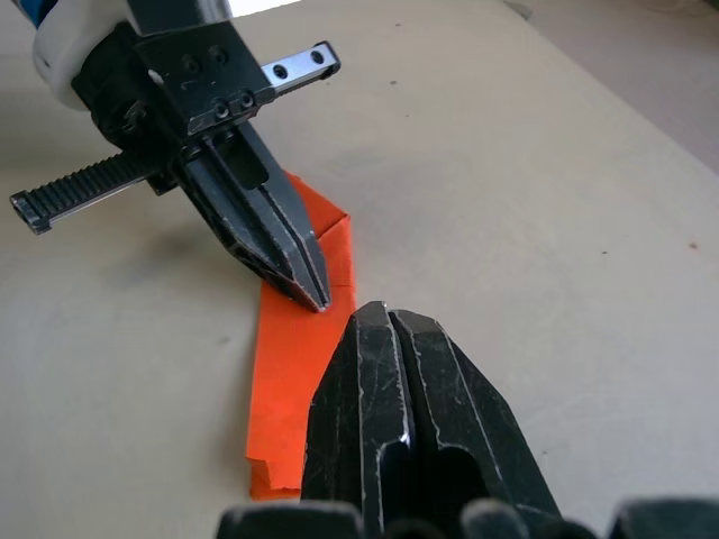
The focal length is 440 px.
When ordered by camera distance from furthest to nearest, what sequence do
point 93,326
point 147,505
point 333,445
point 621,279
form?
point 621,279
point 93,326
point 147,505
point 333,445

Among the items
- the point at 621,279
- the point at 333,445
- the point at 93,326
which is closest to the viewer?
the point at 333,445

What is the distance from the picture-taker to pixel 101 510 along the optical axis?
0.13 m

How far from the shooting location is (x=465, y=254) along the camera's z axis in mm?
196

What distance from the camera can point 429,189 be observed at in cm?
21.7

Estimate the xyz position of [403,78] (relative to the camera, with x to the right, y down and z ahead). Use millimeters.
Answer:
(27, -116, 270)

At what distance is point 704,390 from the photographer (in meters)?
0.17

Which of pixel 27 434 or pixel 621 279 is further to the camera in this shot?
pixel 621 279

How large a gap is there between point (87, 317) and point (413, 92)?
8.21 inches

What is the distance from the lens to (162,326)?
16.6 centimetres

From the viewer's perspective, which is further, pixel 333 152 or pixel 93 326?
pixel 333 152

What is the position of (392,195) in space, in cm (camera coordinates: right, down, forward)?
(1.6, -3.4, 21.2)

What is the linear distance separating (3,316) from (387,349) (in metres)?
0.16

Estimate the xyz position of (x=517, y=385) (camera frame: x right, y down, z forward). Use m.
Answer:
(0.059, 0.045, 0.164)

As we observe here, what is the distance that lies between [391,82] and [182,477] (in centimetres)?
23.4

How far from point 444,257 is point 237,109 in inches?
4.07

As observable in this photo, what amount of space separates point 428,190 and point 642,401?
0.416ft

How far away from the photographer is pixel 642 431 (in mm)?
159

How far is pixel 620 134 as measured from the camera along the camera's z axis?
262 mm

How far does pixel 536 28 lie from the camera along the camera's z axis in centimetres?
32.9

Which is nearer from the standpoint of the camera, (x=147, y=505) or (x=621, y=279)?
(x=147, y=505)

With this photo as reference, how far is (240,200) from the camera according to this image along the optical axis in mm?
158

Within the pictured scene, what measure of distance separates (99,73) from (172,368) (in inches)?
4.05
